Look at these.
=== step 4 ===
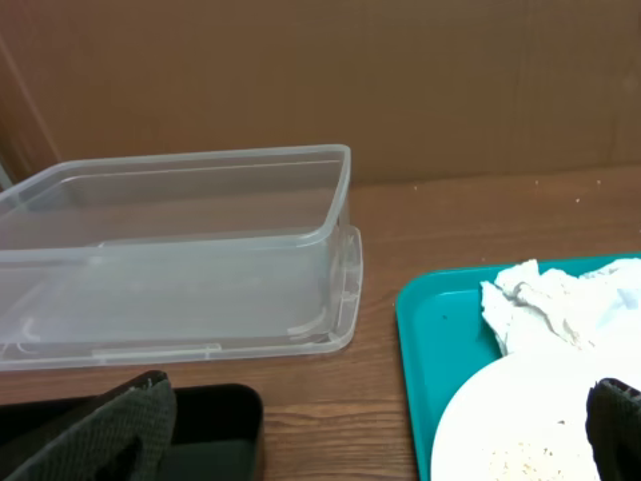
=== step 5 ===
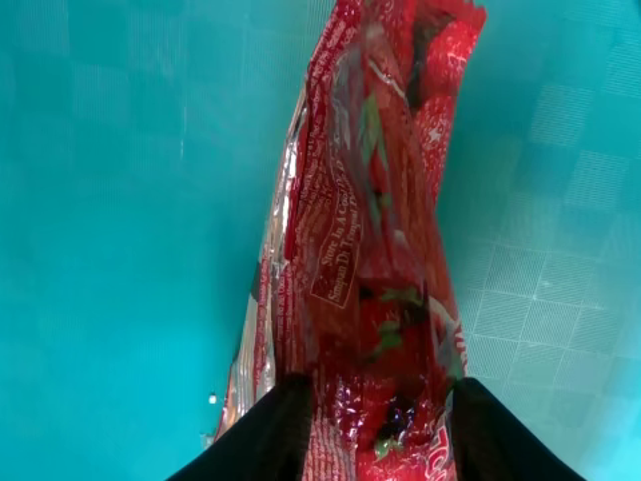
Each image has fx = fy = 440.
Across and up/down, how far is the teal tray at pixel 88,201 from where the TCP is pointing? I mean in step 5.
Left 7.2 centimetres, up 3.5 centimetres.
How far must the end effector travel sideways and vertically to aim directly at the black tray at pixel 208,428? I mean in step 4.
Left 10.9 centimetres, down 15.2 centimetres.
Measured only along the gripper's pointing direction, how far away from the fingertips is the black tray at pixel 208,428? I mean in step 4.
12.0 centimetres.
